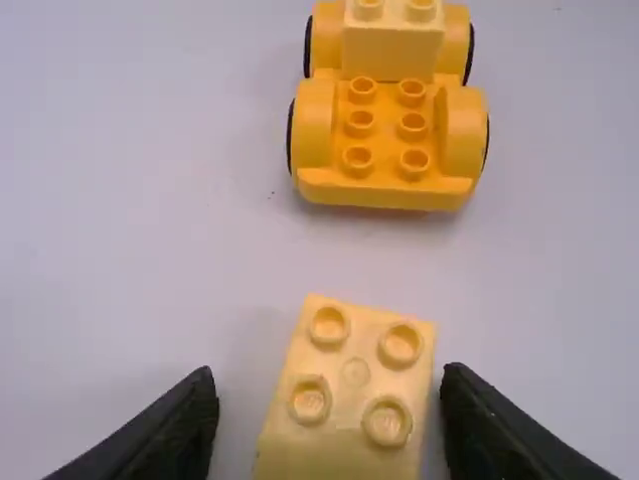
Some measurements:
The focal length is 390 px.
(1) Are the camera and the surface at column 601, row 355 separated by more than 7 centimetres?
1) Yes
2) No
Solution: 1) Yes
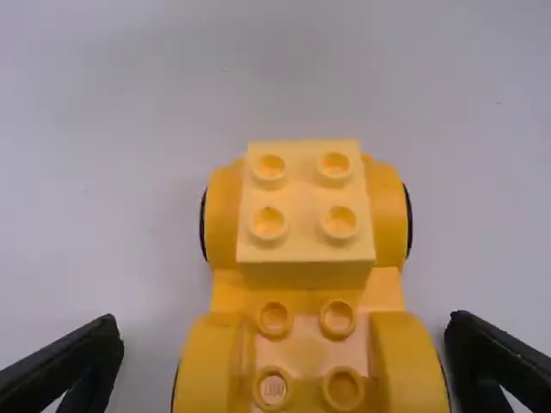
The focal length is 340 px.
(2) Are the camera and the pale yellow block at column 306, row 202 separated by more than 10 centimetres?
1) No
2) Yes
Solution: 1) No
